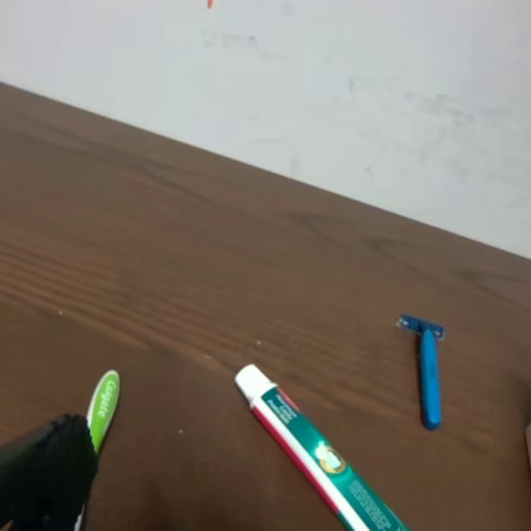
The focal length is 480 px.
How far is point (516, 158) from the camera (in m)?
0.56
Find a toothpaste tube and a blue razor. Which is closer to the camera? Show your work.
Toothpaste tube: pixel (350, 496), depth ≈ 25.4 cm
Blue razor: pixel (431, 332), depth ≈ 39.3 cm
Depths: 25.4 < 39.3
Closer: toothpaste tube
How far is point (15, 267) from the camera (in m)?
0.34
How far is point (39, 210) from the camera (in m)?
0.40
